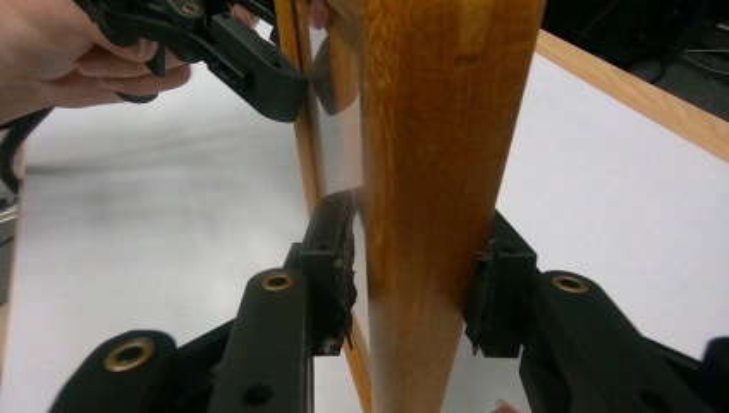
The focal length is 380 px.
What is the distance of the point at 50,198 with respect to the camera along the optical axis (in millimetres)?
296

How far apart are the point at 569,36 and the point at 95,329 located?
1587mm

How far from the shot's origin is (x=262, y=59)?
0.129 metres

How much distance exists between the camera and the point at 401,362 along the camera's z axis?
90mm

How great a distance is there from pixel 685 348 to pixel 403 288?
21.6cm

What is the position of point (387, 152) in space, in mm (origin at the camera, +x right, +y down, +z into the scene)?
(4, -9, 61)

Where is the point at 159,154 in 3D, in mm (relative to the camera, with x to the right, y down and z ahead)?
(-180, -46, 327)

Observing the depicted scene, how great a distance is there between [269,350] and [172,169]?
11.93 inches

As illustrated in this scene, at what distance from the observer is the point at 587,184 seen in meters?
0.282

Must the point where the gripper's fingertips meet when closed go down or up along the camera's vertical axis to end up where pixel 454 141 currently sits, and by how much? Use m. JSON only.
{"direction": "up", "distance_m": 0.017}

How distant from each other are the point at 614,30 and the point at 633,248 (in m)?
1.399

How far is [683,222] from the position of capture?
25.6 cm

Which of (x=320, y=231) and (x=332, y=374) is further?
(x=332, y=374)

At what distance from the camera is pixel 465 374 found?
198mm

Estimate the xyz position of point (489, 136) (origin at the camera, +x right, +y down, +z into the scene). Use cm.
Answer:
(2.1, -1.1, 6.2)

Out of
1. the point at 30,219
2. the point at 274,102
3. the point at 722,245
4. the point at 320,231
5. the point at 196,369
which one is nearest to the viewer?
the point at 196,369

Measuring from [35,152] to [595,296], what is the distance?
0.437m

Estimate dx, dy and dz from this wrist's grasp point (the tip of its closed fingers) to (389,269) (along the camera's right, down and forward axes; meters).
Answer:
(-0.004, 0.006, -0.037)

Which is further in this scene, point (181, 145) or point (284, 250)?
point (181, 145)

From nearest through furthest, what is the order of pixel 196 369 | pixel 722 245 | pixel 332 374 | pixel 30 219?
pixel 196 369
pixel 332 374
pixel 722 245
pixel 30 219

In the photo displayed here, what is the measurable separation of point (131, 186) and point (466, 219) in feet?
1.019

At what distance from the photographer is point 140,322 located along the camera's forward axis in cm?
22.4

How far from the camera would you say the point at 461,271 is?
7.9 centimetres

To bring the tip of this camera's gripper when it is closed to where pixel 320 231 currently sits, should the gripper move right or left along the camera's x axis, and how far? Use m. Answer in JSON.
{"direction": "left", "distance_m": 0.018}

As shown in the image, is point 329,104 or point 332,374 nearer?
point 329,104

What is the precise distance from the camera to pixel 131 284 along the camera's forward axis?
0.793 ft

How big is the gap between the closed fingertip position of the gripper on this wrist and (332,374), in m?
0.125
